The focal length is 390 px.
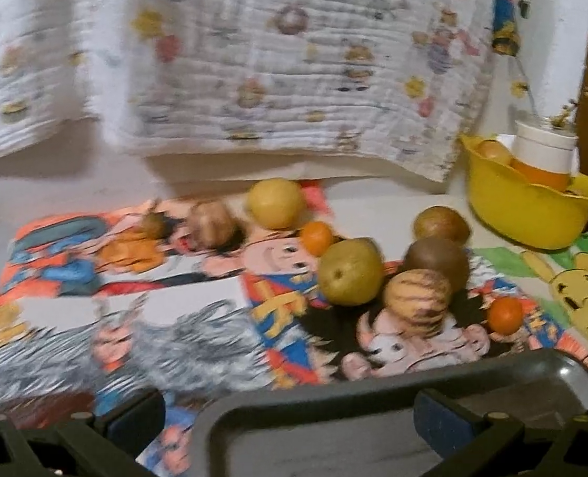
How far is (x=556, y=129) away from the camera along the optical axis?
376mm

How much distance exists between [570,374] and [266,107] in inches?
14.98

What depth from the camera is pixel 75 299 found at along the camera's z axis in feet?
0.963

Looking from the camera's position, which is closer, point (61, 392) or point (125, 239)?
point (61, 392)

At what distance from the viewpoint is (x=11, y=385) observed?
0.200 metres

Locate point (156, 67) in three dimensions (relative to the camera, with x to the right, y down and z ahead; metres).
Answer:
(-0.119, -0.155, 0.307)

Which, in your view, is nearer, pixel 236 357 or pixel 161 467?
pixel 161 467

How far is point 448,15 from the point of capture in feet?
1.258

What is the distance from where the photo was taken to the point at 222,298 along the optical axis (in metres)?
0.313

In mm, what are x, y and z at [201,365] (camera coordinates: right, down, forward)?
(-63, 86, 251)

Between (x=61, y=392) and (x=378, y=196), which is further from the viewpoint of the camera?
(x=378, y=196)

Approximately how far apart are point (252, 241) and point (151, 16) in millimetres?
245

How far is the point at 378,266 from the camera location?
11.94 inches

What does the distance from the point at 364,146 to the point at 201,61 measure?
213 mm

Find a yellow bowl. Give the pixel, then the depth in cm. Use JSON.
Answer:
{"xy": [530, 212], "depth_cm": 39.6}

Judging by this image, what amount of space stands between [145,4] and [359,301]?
310mm

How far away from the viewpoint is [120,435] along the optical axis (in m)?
0.092

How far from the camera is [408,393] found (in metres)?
0.230
